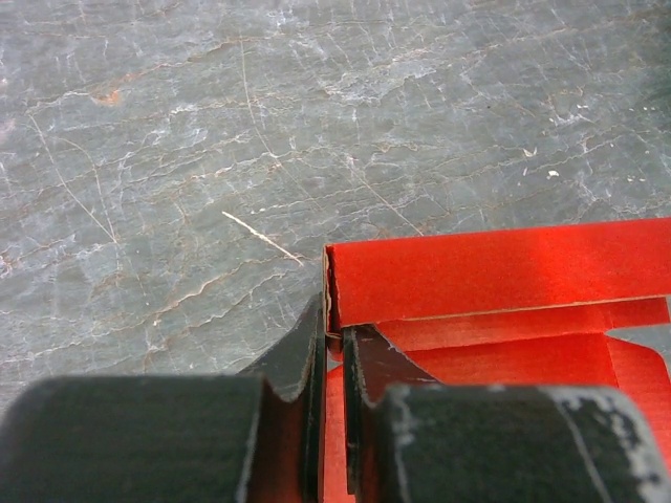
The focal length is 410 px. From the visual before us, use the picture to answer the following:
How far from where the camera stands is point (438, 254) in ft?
0.363

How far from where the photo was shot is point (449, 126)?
33.0 cm

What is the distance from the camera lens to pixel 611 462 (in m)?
0.030

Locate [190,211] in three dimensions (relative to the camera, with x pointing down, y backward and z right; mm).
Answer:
(-29, -290, -107)

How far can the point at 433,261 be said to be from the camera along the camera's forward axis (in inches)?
4.32

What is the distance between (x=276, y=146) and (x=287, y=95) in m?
0.048

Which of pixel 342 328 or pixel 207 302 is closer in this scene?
pixel 342 328

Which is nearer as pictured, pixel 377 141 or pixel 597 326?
pixel 597 326

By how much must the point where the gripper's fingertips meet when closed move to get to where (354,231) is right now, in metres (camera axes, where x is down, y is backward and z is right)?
(-0.035, -0.146, 0.012)

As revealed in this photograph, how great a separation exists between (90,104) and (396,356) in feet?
1.089

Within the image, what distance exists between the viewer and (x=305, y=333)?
107 mm

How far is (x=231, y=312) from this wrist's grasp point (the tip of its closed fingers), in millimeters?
141

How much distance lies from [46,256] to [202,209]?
0.106 meters

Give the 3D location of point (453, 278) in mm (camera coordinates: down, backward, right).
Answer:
(7, -108, 29)

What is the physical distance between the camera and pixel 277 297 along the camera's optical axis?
0.903ft

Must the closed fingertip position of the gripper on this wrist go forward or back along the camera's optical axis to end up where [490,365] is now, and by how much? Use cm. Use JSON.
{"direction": "forward", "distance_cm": 2.5}

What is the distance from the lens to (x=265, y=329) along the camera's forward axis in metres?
0.268

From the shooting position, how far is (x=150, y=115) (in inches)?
12.33

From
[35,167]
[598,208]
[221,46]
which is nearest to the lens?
[35,167]

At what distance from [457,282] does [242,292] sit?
194 mm

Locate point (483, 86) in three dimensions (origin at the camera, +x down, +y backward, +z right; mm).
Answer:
(-141, -346, 120)

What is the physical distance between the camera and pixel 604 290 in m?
0.106

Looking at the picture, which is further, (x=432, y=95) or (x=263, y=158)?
(x=432, y=95)

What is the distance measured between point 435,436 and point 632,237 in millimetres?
107

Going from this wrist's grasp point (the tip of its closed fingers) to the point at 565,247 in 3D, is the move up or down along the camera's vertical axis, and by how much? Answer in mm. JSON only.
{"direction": "up", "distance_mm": 21}

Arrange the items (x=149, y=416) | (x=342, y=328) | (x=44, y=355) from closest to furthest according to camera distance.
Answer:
(x=149, y=416) < (x=342, y=328) < (x=44, y=355)

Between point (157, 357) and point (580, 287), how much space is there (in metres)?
0.240
